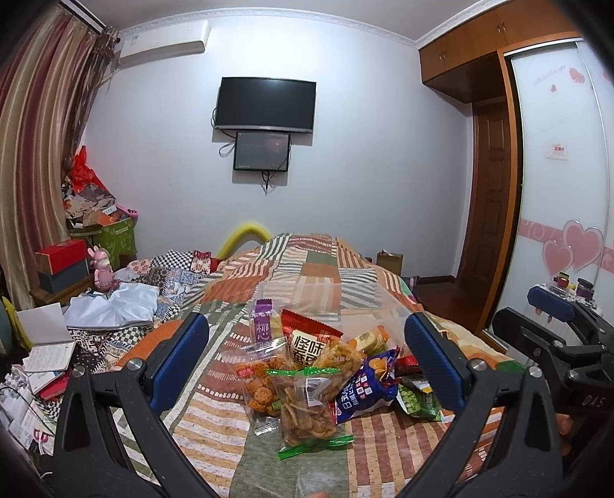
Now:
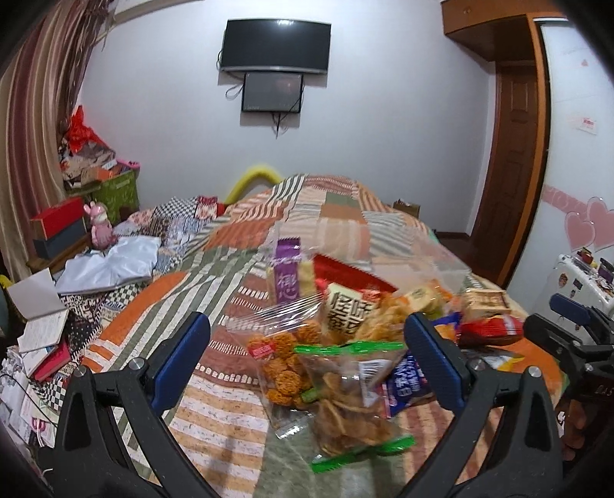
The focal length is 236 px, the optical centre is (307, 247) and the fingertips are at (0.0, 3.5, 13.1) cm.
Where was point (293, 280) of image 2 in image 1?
[267, 327]
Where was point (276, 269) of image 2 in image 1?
[255, 319]
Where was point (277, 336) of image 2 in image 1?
[255, 364]
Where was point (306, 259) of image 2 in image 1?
[275, 313]
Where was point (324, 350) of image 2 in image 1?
[287, 373]
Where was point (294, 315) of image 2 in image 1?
[268, 350]
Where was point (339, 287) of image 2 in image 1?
[300, 332]
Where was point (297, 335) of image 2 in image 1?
[269, 363]
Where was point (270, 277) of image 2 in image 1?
[251, 325]
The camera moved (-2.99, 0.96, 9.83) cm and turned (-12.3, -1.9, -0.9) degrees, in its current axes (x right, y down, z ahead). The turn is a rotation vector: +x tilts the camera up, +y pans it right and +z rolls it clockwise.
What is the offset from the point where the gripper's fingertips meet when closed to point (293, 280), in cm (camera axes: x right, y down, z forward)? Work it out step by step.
Same point in image 1: (267, 327)
Lens distortion: too large to triangulate
Depth by eye ≈ 20.1 cm
Right of the camera = (x − centre x) × depth / focal length = (293 − 307) × 20.1 / 236 = -1.2 cm
Down from the camera = (y − centre y) × depth / focal length = (280 − 247) × 20.1 / 236 = 2.8 cm
From the fingertips = (right, down, depth) − fingertips = (-1.2, 2.8, 20.1) − (0.0, 3.5, 13.1) = (-1.2, -0.7, 7.0) cm
Between the fingers? no
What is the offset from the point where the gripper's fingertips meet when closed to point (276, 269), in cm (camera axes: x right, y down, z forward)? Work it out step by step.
Same point in image 1: (255, 319)
Lens distortion: too large to triangulate
Depth by eye ≈ 20.3 cm
Right of the camera = (x − centre x) × depth / focal length = (276 − 307) × 20.3 / 236 = -2.7 cm
Down from the camera = (y − centre y) × depth / focal length = (269 − 247) × 20.3 / 236 = 1.9 cm
From the fingertips = (right, down, depth) − fingertips = (-2.7, 1.9, 20.3) − (0.0, 3.5, 13.1) = (-2.7, -1.6, 7.2) cm
Between the fingers? no
